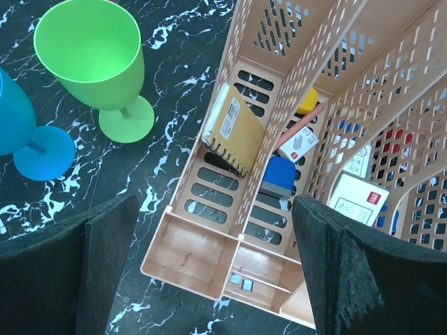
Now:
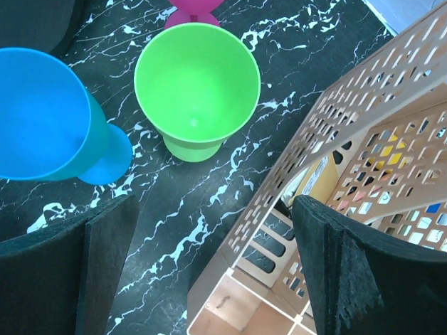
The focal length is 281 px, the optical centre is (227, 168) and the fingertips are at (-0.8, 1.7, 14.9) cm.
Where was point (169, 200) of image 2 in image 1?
[117, 180]
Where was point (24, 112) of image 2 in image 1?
out of view
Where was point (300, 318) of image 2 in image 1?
[241, 236]
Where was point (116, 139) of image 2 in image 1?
[56, 136]
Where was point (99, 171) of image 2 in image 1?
[45, 167]
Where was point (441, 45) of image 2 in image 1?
out of view
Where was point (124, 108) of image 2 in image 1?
[60, 110]
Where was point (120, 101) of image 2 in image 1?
[56, 105]
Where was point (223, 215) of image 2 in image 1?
[169, 182]
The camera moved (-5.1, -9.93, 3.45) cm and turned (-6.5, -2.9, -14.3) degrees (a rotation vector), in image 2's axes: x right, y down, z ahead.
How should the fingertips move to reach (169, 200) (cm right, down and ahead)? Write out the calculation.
In image 1: (117, 180)
Lens distortion: small
Corrected for the turn = (117, 180) rotated by (6.5, 2.9, 14.3) degrees = (137, 123)
Disparity in y = 123 - 200 = -77 px
Pixels from centre = 123 - 168 = -45 px
Depth = (focal length * move down - pixels from centre * move ahead) / disparity = (281 * (-9.93) - (-45) * 3.45) / (-77) = (-2790.33 - (-155.25)) / (-77) = -2635.08 / (-77) = 34.2 cm
Right of the camera = (x - centre x) * depth / focal length = (169 - 227) * 34.2 / 281 = -7.1 cm
Down from the camera = (y - centre y) * depth / focal length = (200 - 168) * 34.2 / 281 = 3.9 cm
From the fingertips = (right, down, depth) - fingertips = (-7.1, 3.9, 34.2) - (-0.8, 1.7, 14.9) = (-6.3, 2.2, 19.3) cm
If I closed now, would that point be between the fingertips? no
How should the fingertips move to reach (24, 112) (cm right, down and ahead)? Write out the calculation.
In image 1: out of view, so can't triangulate
Depth ~ 21.7 cm
Right of the camera ~ -15.9 cm
Down from the camera ~ -4.4 cm
From the fingertips = (right, down, depth) - fingertips = (-15.9, -4.4, 21.7) - (-0.8, 1.7, 14.9) = (-15.1, -6.1, 6.8) cm
If I closed now, would that point be between the fingertips? no
